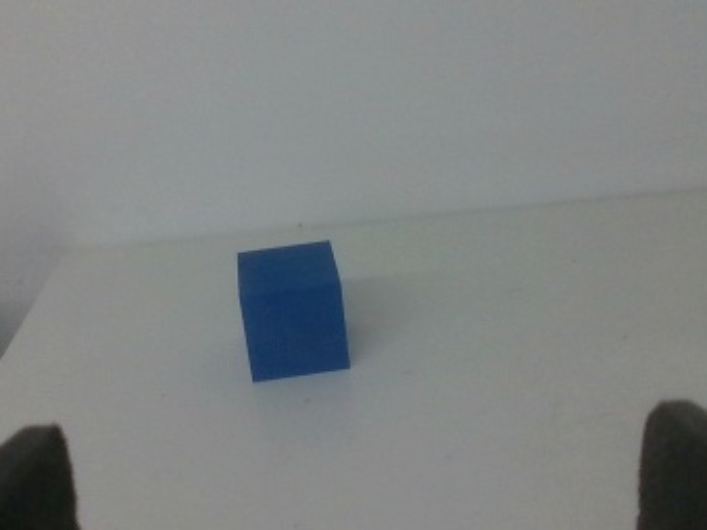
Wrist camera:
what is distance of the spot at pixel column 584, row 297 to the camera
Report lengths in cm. 54.0 cm.
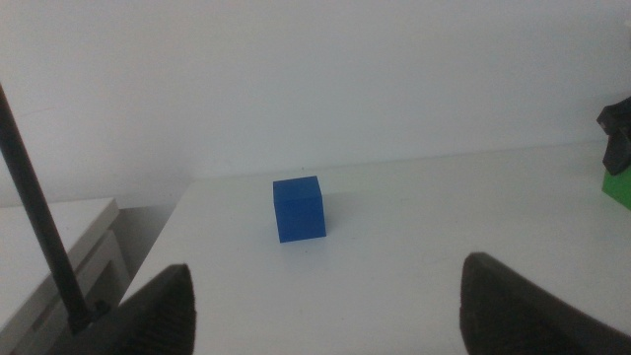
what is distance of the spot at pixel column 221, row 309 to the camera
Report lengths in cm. 40.2 cm.
